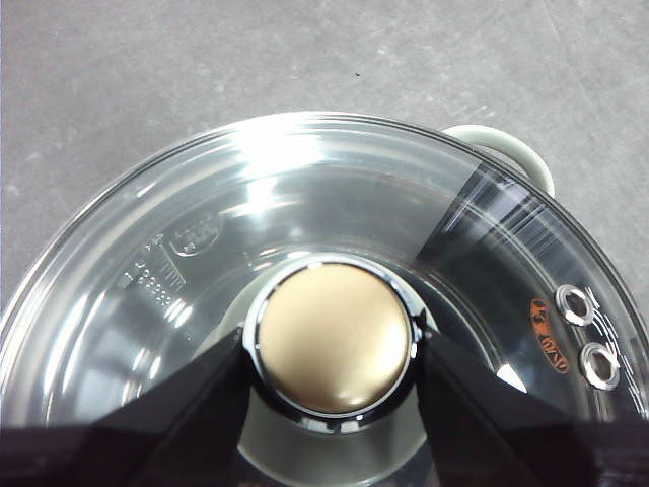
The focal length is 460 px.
Prompt: Answer this for the image: the point at 156,463 closer to the camera than the point at 613,138?
Options: Yes | No
Response: Yes

Prompt: Would the tan-topped knob at 335,340 be more than 6 inches from the camera in this shot?
Options: No | Yes
Response: No

Prompt: Tell me the distance between the camera and the point at 236,74.
Options: 43.9 inches | 16.6 inches | 26.9 inches | 71.4 inches
Response: 16.6 inches

Prompt: What's the z-distance of the point at 215,350 from the camera?
Options: 45.6 inches | 4.3 inches | 9.5 inches | 20.8 inches
Response: 4.3 inches

Prompt: What's the depth to the point at 8,265?
Options: 2.5 inches | 7.6 inches | 4.3 inches | 13.2 inches
Response: 13.2 inches

Prompt: In terms of depth, which comes first from the camera: the point at 389,245 or the point at 463,398?
Options: the point at 389,245 | the point at 463,398
Response: the point at 463,398

